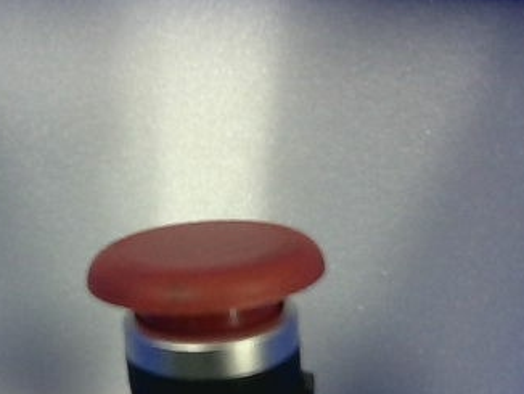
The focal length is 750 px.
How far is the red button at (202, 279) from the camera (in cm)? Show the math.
True span ≈ 4.1 cm
Edges: (89, 287), (321, 272)
Apparent span = √((321 - 89)² + (287 - 272)²) = 232 px
Depth = focal length × true span / apparent span = 750 × 4.1 / 232 = 13.3 cm
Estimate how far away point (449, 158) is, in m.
0.175
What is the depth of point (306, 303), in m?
0.184
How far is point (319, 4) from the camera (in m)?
0.168
